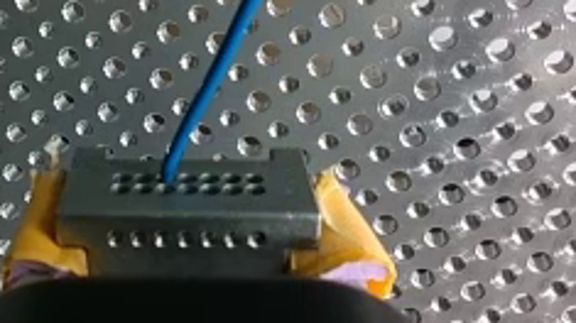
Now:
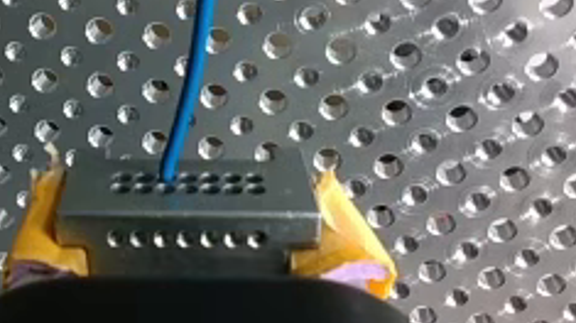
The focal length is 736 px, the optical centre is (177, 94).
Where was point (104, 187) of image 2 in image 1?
on the gripper
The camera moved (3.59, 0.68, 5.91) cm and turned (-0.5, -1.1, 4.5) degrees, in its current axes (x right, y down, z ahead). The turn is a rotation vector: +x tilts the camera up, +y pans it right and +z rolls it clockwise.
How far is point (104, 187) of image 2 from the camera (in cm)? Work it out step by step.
Same point in image 1: it moves with the camera, so can't triangulate
Estimated depth ≈ 11.8 cm
